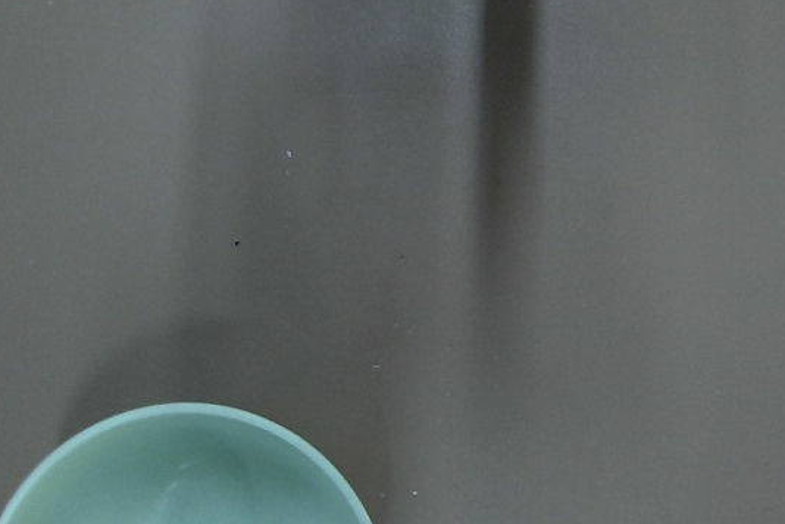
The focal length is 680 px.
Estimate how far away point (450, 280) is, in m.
0.285
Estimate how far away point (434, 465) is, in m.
0.278
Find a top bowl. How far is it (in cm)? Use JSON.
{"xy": [175, 505], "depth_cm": 27.1}
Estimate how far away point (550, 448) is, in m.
0.279
